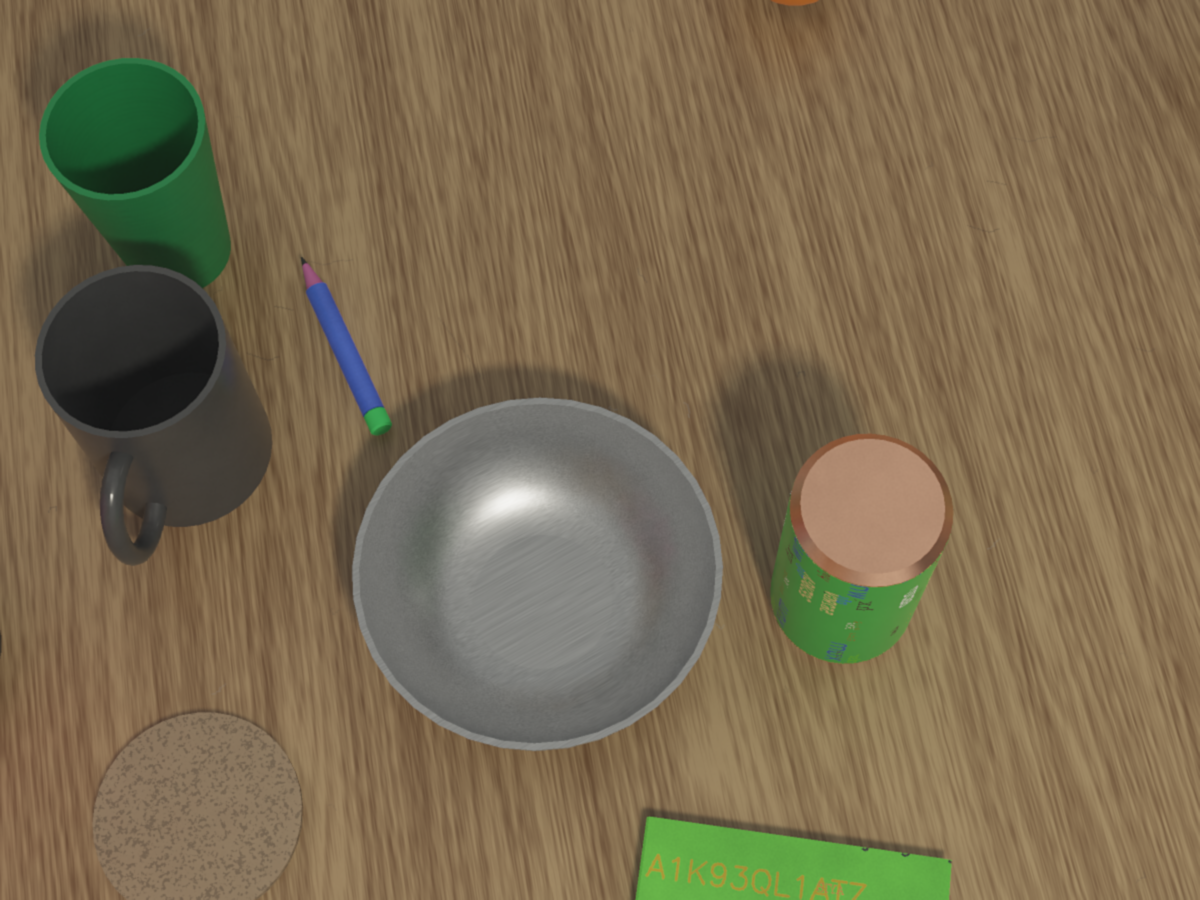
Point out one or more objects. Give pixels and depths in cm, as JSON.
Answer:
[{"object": "mug", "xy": [142, 378], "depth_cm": 89.0}, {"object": "bowl", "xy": [537, 574], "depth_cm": 85.8}]

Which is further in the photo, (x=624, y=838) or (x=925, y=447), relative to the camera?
(x=925, y=447)

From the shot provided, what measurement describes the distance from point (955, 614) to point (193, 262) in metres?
0.400

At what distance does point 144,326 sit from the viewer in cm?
85.0

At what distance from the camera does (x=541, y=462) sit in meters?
0.862

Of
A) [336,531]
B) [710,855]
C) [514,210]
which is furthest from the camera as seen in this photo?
[514,210]

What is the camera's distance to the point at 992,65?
3.163ft

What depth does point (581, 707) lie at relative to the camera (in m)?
0.824

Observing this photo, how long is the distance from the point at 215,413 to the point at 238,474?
0.063m

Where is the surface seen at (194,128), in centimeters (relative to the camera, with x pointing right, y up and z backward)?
(-19.0, 15.0, -86.2)

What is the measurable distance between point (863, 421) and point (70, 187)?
1.254 ft

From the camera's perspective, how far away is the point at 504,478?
33.98 inches

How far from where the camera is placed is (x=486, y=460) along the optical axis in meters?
0.857

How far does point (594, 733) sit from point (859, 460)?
0.528ft

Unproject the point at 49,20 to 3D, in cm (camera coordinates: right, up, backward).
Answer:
(-29.4, 22.9, -98.4)

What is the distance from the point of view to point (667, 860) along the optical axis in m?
0.801

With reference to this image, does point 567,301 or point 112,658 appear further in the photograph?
point 567,301

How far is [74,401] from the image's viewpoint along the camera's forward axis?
32.84 inches
